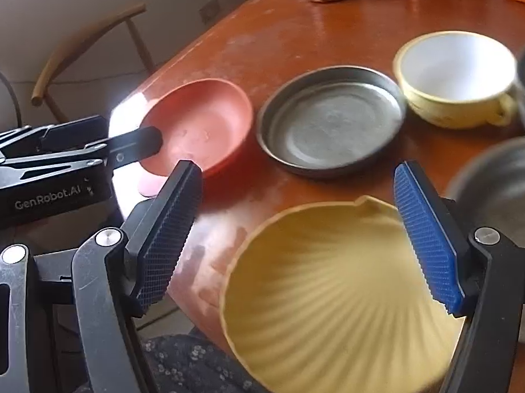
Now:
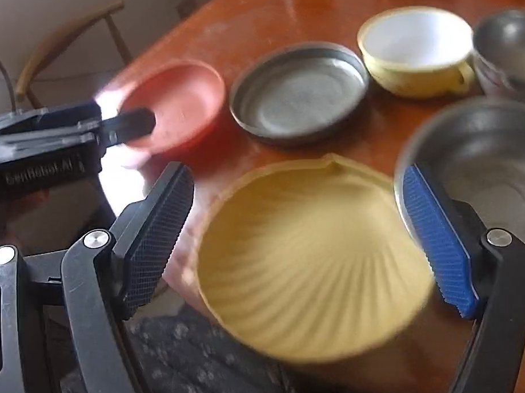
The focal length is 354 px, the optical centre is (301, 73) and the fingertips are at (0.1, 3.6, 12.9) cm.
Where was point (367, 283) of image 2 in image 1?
[399, 332]
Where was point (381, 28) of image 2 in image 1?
[418, 52]
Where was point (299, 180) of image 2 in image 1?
[331, 218]
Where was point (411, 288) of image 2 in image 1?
[445, 338]
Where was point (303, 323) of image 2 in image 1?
[332, 371]
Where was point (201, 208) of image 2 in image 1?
[227, 242]
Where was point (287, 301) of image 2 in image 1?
[316, 348]
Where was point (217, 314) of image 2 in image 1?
[245, 362]
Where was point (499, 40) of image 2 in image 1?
out of view
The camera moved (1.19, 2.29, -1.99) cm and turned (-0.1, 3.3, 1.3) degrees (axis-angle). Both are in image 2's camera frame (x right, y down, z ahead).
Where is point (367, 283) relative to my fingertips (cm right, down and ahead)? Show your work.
Match in image 1: (399, 332)
Lens distortion: too large to triangulate
Estimated depth ~ 18.8 cm
Right of the camera ~ 4.1 cm
Down from the camera ~ 13.0 cm
From the fingertips = (right, down, depth) - fingertips = (4.1, 13.0, 18.8) - (0.1, 3.6, 12.9) = (4.0, 9.4, 5.9) cm
Between the fingers? no
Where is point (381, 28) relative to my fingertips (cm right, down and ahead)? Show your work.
Match in image 1: (418, 52)
Lens distortion: small
With the camera's turn undone = (418, 52) rotated by (0.1, -3.3, -1.3) degrees = (395, 49)
Disparity in y = 49 - 28 = 21 px
Pixels from centre = 49 - 73 = -24 px
Depth = (focal length * move down - pixels from centre * move ahead) / disparity = (354 * 2.29 - (-24) * (-1.99)) / 21 = (810.66 - 47.76) / 21 = 762.9 / 21 = 36.3 cm
Right of the camera ~ 8.4 cm
Down from the camera ~ -4.8 cm
From the fingertips = (right, down, depth) - fingertips = (8.4, -4.8, 36.3) - (0.1, 3.6, 12.9) = (8.3, -8.4, 23.4) cm
Between the fingers? no
